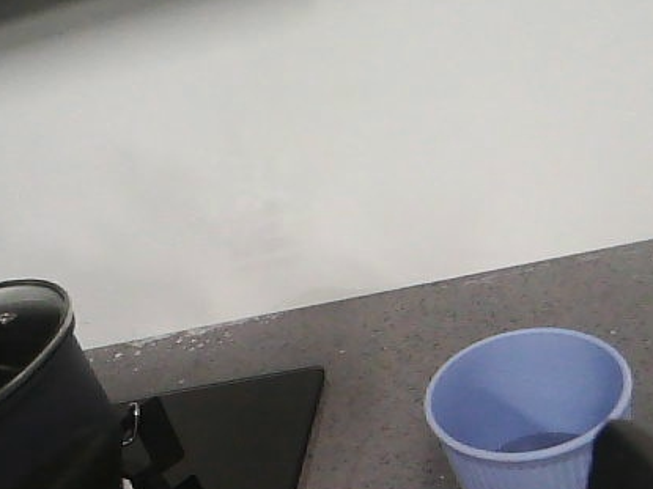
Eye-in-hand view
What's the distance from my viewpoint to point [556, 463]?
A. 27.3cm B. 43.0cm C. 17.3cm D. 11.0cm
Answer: A. 27.3cm
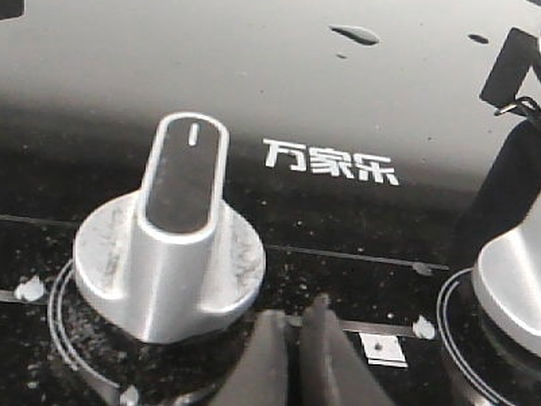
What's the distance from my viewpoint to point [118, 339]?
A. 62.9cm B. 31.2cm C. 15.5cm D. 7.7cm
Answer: C. 15.5cm
